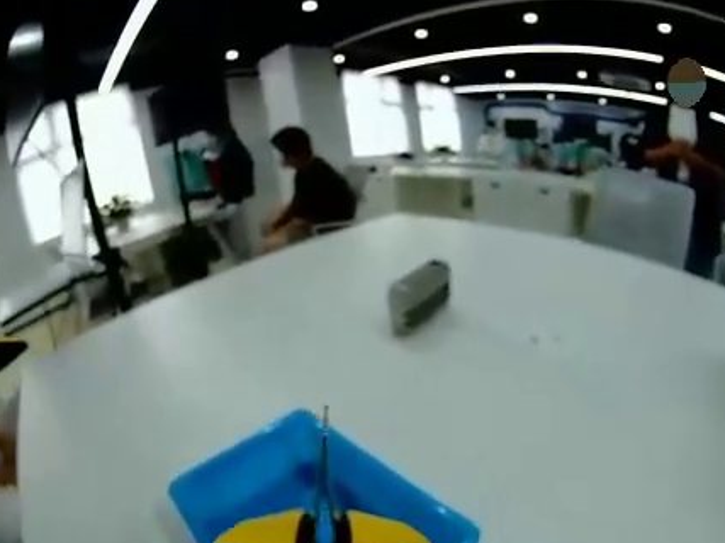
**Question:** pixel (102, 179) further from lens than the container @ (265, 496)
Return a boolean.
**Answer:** true

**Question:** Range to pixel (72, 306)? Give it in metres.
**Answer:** 2.916 metres

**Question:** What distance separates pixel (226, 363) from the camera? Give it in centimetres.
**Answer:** 42.4 centimetres

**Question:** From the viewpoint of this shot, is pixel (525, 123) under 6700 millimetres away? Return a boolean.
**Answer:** true

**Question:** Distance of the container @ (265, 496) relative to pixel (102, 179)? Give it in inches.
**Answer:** 165.8 inches

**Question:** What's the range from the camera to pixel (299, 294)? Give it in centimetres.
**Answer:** 62.3 centimetres

